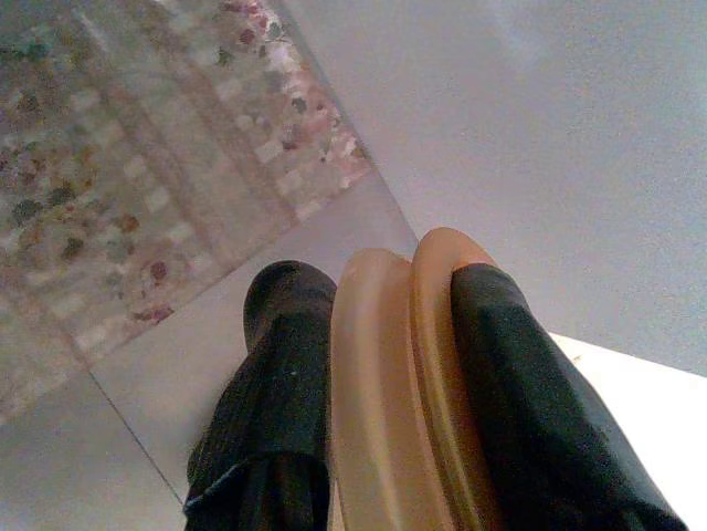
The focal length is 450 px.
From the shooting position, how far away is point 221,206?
663 mm

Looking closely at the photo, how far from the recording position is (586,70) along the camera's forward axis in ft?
0.785

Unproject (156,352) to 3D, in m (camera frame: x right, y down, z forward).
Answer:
(-0.297, 0.126, 0.657)

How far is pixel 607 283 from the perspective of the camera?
1.084ft

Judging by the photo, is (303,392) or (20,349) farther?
(20,349)

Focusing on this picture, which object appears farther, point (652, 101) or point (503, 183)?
point (503, 183)

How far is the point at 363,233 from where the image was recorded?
27.63 inches

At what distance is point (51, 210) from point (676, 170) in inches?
27.89

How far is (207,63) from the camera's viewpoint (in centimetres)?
64.5

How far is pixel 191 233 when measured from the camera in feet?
2.157

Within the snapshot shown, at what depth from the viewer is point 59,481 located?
25.34 inches

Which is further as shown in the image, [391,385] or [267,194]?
[267,194]

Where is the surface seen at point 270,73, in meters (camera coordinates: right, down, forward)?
(-0.131, -0.286, 0.662)

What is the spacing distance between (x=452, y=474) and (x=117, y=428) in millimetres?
729

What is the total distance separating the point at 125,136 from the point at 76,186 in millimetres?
97

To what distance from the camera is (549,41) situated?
0.250 meters
